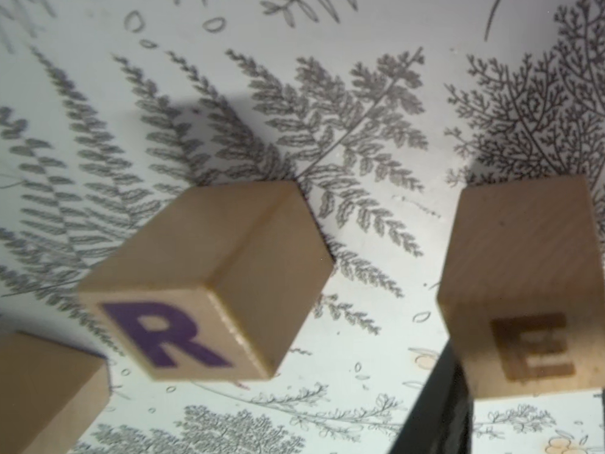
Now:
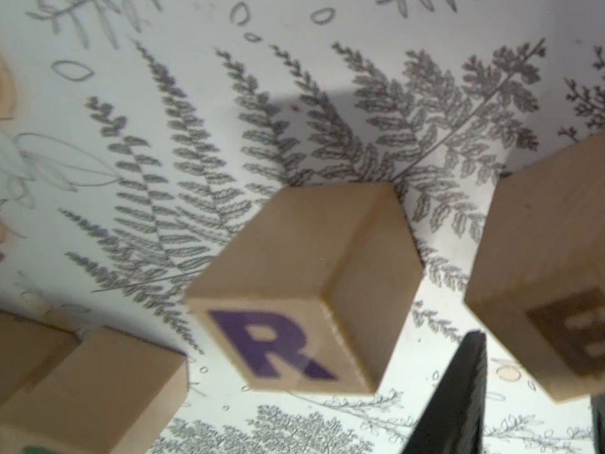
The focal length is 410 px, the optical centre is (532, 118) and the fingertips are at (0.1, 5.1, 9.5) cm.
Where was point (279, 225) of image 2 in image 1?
[181, 222]
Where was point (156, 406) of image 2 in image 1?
[72, 410]
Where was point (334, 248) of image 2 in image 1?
[228, 241]
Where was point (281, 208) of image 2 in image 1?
[185, 205]
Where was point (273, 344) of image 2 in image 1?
[166, 333]
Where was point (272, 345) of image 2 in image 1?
[165, 335]
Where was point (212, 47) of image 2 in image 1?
[109, 52]
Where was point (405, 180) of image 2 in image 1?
[308, 178]
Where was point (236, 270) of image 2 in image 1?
[129, 264]
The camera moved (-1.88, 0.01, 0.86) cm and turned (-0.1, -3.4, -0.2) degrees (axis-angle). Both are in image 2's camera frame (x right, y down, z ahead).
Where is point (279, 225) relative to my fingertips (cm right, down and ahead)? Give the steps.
Same point in image 1: (181, 222)
Lens distortion: small
Without the rotation = (181, 222) rotated by (0.1, 3.4, 0.2) degrees = (221, 215)
Shift in x = 221 - 279 = -58 px
Pixels from centre = 221 - 532 = -311 px
Depth = (focal length * move right - pixels from centre * move ahead) / shift = (410 * (-1.88) - (-311) * 0.86) / (-58) = (-770.8 - (-267.46)) / (-58) = -503.34 / (-58) = 8.7 cm
Right of the camera ≈ -5.4 cm
Down from the camera ≈ 2.1 cm
Offset = (right, down, depth) - fingertips = (-5.4, 2.1, 8.7) - (0.1, 5.1, 9.5) = (-5.5, -3.0, -0.8) cm
Is that point where the fingertips would close? no
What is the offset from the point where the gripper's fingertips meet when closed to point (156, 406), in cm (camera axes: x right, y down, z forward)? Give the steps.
Same point in image 1: (72, 410)
Lens distortion: small
Without the rotation = (72, 410) rotated by (0.1, 3.4, 0.2) degrees = (123, 390)
Shift in x = 123 - 156 = -33 px
Pixels from centre = 123 - 532 = -409 px
Depth = (focal length * move right - pixels from centre * move ahead) / shift = (410 * (-1.88) - (-409) * 0.86) / (-33) = (-770.8 - (-351.74)) / (-33) = -419.06 / (-33) = 12.7 cm
Right of the camera ≈ -11.7 cm
Down from the camera ≈ 8.3 cm
Offset = (right, down, depth) - fingertips = (-11.7, 8.3, 12.7) - (0.1, 5.1, 9.5) = (-11.8, 3.2, 3.2) cm
Is that point where the fingertips would close? no
